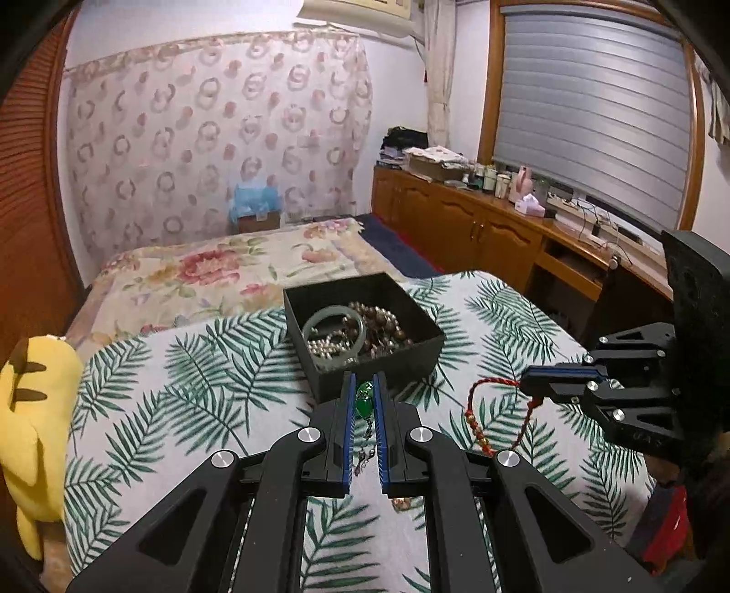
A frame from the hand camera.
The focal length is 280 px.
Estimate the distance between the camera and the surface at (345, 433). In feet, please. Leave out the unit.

0.3

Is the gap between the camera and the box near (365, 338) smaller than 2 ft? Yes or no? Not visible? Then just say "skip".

yes

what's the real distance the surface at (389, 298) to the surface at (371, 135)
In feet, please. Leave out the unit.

7.0

